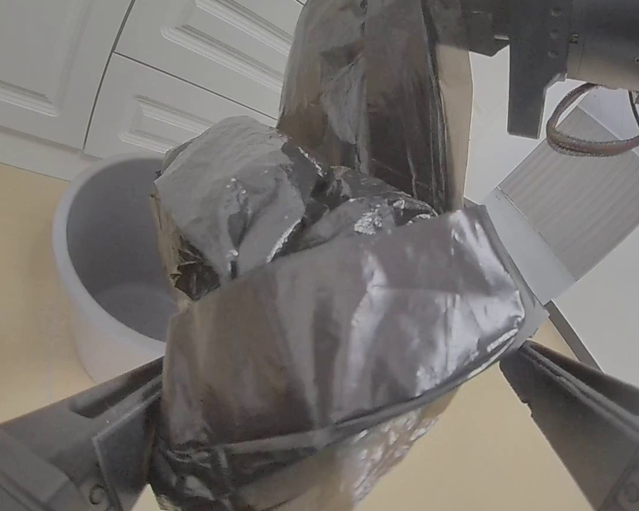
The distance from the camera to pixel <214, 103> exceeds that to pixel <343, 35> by 0.32 meters.
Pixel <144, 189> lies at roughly 0.32 meters from the camera.
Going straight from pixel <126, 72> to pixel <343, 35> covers 0.40 meters.
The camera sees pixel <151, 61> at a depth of 0.34 meters.
